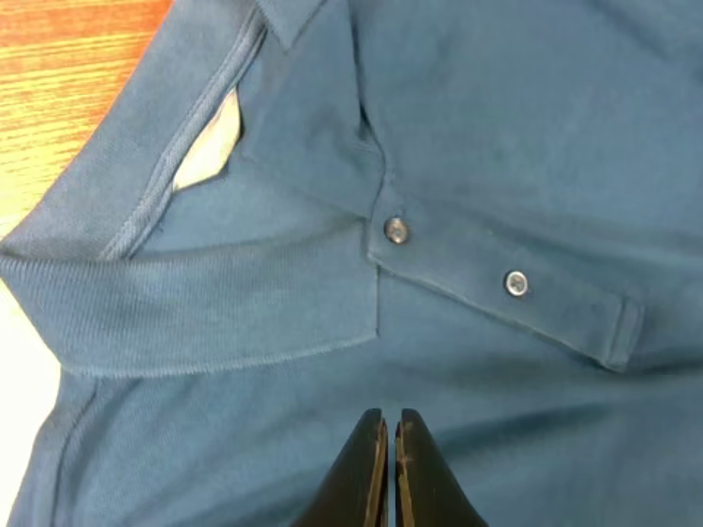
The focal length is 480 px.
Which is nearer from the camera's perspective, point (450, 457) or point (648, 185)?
point (450, 457)

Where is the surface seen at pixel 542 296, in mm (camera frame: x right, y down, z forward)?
(86, 15, 208)

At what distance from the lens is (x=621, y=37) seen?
9.17 inches

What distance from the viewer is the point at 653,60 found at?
0.764 feet

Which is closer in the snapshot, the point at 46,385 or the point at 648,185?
the point at 46,385

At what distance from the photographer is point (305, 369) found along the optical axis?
0.658ft

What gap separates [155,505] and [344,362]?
89 mm

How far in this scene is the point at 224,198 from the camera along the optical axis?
0.681 ft

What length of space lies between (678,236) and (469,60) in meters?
0.13

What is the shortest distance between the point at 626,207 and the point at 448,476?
20.3cm

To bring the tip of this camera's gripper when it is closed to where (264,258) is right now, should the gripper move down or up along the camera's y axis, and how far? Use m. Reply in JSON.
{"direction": "up", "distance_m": 0.036}

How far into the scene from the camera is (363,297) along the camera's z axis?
205 millimetres

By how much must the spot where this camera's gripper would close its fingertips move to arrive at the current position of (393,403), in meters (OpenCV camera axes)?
(0.010, 0.026, 0.106)

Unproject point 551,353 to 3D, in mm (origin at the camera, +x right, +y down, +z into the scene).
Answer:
(92, 41, 210)

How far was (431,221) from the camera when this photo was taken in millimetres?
212

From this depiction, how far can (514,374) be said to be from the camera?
0.677 ft

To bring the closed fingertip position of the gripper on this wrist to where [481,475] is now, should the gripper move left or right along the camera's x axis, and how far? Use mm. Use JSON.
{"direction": "right", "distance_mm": 47}

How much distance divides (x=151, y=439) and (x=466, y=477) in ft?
0.41

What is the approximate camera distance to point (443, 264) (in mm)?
208

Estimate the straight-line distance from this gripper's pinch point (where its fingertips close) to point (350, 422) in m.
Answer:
0.11

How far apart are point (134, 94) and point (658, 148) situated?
0.797ft

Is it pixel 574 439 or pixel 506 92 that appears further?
pixel 506 92

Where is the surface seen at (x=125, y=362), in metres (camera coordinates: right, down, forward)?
(-0.085, 0.037, 0.188)

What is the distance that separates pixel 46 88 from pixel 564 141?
232mm

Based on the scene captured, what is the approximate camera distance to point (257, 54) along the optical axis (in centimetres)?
21.4
